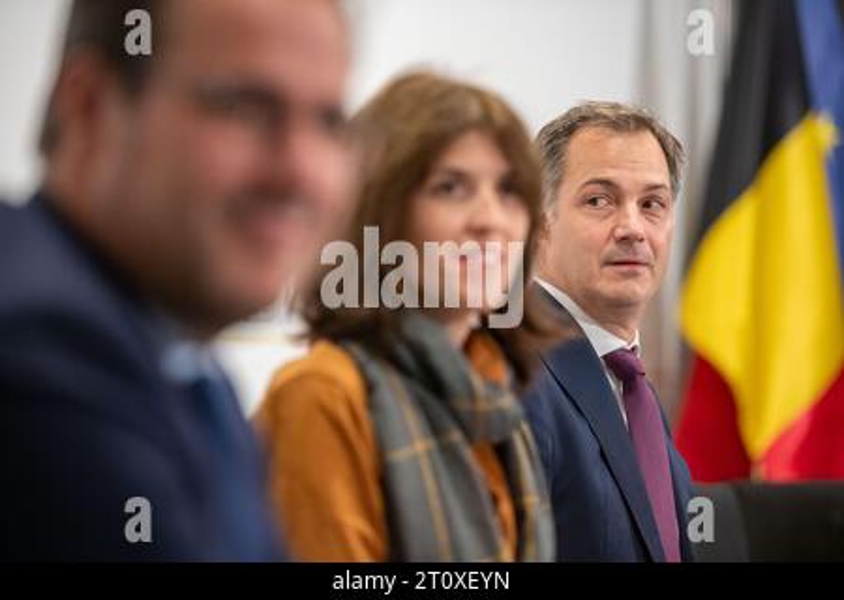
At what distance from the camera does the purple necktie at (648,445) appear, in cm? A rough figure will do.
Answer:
216 cm.
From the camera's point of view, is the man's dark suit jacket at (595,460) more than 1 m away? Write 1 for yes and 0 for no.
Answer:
1
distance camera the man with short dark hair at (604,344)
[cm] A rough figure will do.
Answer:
216 cm.
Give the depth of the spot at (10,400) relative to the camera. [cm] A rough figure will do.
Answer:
153 cm.
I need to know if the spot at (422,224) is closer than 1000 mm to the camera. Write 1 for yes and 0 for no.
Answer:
0
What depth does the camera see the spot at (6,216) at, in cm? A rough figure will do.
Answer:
157 cm.
